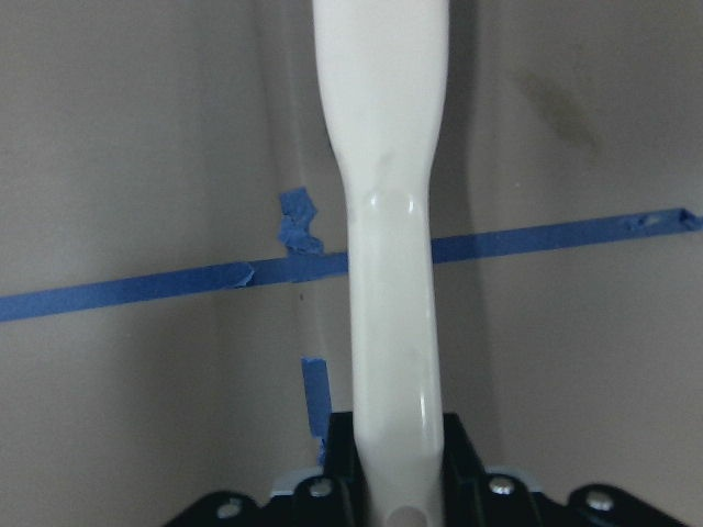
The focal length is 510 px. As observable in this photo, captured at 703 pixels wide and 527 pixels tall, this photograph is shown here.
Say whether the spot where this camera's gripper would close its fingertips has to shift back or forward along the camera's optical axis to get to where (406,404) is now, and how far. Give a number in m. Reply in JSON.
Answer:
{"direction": "back", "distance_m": 0.024}

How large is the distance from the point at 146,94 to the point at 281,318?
0.101 meters

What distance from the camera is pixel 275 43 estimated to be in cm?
19.2

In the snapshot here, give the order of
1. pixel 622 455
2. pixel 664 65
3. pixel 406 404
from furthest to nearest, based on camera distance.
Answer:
pixel 622 455, pixel 664 65, pixel 406 404

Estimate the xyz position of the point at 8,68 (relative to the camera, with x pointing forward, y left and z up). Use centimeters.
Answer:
(19.3, 13.2, 7.5)

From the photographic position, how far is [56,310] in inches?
8.05

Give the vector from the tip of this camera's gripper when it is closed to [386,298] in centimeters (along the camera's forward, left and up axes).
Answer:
(-2.0, 0.4, 4.8)

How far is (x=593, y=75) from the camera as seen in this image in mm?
195

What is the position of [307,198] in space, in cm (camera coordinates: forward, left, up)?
(20.0, 1.9, 2.6)

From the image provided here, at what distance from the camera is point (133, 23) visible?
0.626 feet

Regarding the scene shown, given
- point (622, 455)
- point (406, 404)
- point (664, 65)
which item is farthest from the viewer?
point (622, 455)

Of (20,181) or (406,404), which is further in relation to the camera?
(20,181)

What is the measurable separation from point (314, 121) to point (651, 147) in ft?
0.433

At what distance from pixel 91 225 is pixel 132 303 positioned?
3.4 cm

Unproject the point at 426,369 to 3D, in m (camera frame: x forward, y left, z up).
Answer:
(0.139, -0.020, -0.028)

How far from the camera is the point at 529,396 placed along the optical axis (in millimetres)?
211

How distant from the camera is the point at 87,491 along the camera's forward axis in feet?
0.703

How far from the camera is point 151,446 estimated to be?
0.212 m

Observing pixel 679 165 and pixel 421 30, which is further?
pixel 679 165

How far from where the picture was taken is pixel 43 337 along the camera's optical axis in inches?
8.11

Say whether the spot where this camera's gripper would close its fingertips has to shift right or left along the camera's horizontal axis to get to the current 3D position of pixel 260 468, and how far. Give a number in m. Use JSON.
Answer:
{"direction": "left", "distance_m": 0.052}

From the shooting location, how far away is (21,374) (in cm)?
20.8

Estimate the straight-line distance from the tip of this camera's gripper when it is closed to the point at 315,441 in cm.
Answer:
6.2

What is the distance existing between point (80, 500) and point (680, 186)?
0.278 metres

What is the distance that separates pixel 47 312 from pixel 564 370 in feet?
0.693

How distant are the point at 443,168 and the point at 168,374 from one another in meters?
0.138
